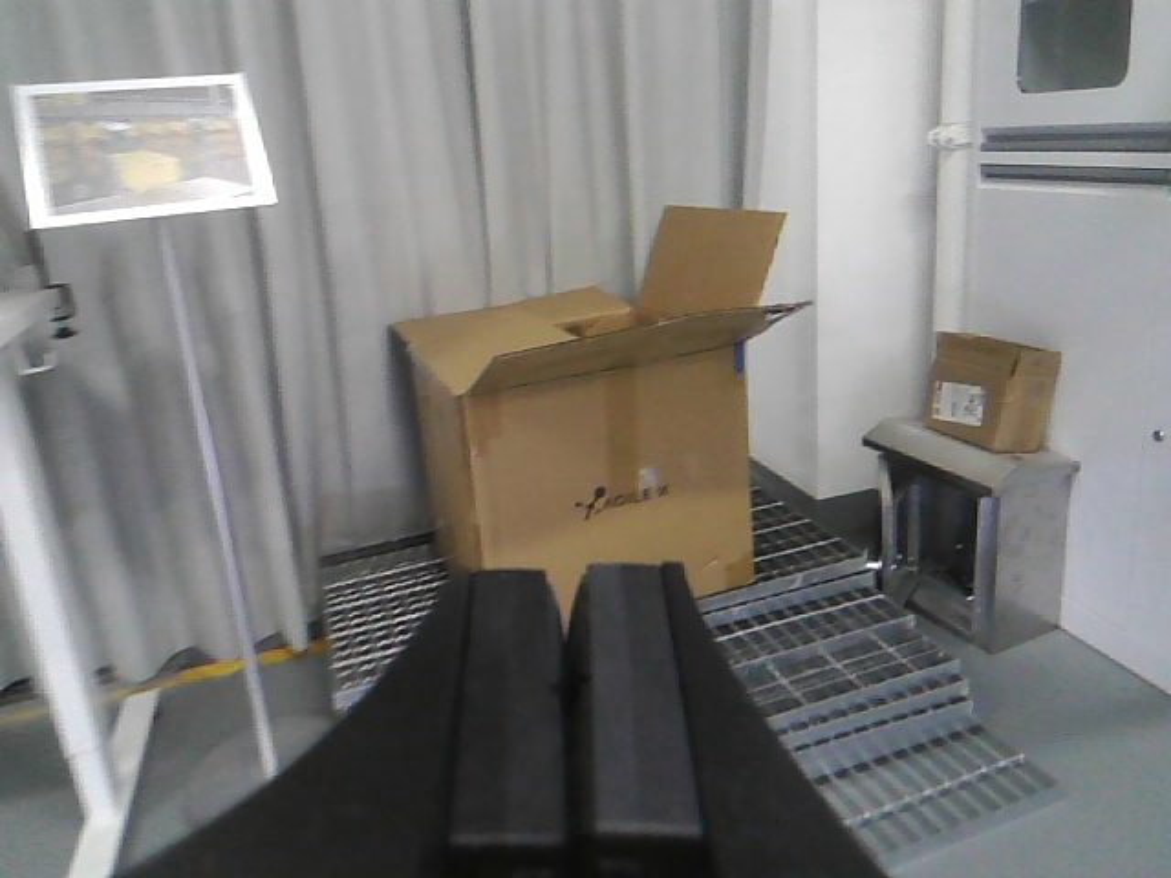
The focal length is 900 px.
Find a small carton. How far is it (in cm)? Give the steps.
Location: (992, 388)
Edges: (979, 446), (1001, 340)
Apparent size = √((1001 - 979)² + (446 - 340)²) = 108 px
Physical size ≈ 20.5 cm
Distance = focal length · physical size / apparent size = 900 · 20.5 / 108 = 170.8 cm
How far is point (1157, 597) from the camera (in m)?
1.588
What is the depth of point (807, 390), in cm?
215.9
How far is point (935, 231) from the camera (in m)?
2.007
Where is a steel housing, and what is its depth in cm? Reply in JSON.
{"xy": [961, 531], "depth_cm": 175.5}
